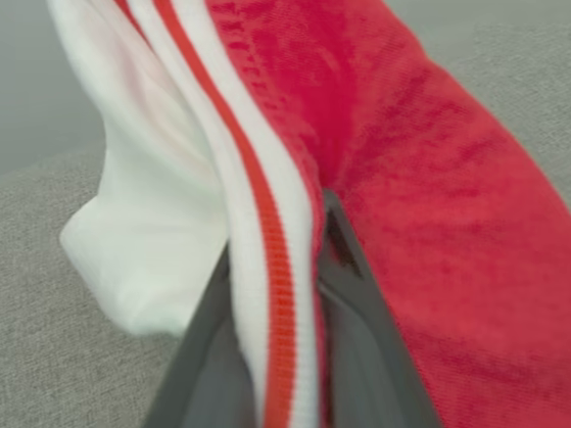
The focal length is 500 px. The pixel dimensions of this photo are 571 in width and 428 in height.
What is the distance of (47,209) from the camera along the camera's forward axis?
255mm

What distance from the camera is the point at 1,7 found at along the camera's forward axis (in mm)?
464

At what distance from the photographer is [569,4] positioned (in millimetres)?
362

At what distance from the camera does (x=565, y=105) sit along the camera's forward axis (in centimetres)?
26.7

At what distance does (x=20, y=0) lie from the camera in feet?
1.533

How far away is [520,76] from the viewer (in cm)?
29.2

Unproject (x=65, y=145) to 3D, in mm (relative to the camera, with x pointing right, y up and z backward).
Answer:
(-265, 83, -593)

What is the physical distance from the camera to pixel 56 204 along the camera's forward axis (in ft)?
0.839

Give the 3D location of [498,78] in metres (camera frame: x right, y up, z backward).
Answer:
(0.127, 0.081, -0.293)

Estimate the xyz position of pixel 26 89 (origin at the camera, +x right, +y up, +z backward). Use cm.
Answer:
(-28.3, 13.6, -52.8)

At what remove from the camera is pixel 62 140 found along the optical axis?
1.920ft

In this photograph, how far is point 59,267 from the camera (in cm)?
22.6
